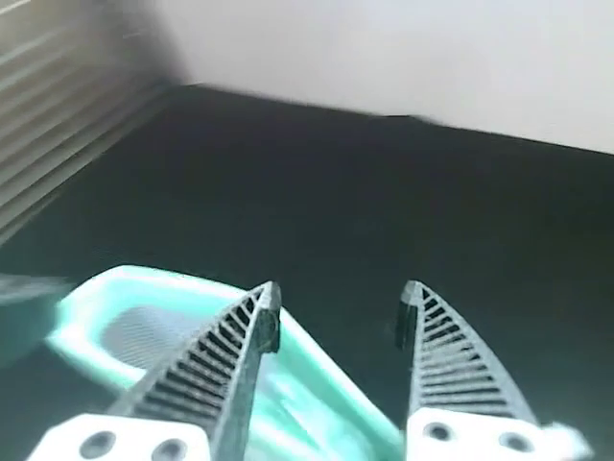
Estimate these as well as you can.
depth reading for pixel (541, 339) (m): 0.303
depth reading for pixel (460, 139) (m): 0.449
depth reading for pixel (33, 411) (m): 0.387
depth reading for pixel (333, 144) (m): 0.501
